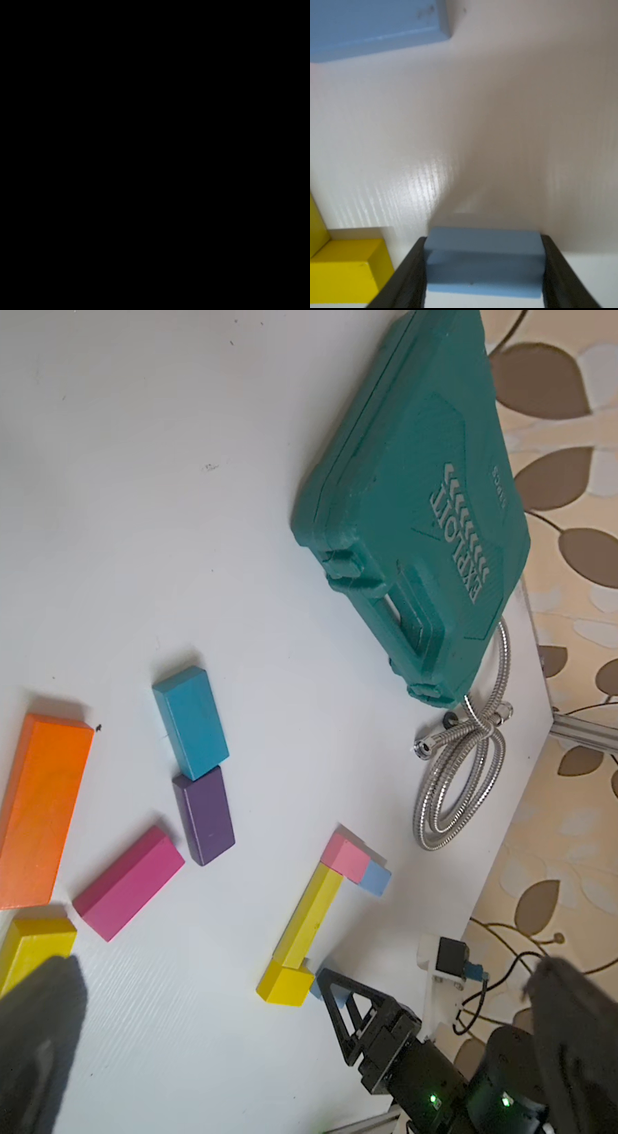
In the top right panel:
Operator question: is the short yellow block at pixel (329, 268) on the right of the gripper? No
